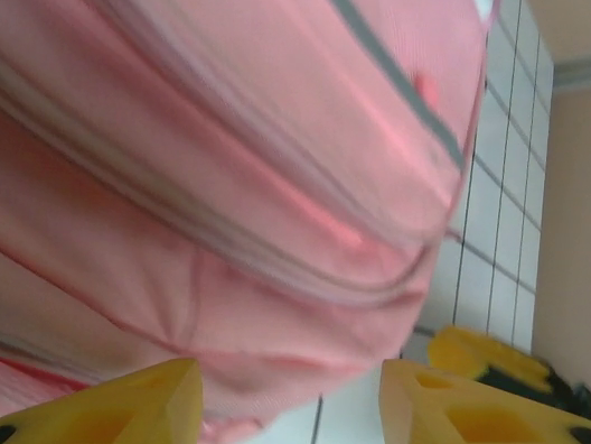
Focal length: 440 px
Prompt: Could you check which is nearer to the camera, point (77, 141) or point (335, 426)?
Response: Point (77, 141)

Prompt: Between point (439, 223) and point (569, 397), which is further from where the shot was taken?
Response: Point (569, 397)

Prompt: Which would the camera see as farther away: point (537, 47) or point (315, 404)?
Response: Point (537, 47)

Prompt: Taking 1 inch as the threshold, is point (31, 422) beyond it from the camera? (yes/no)
Response: Yes

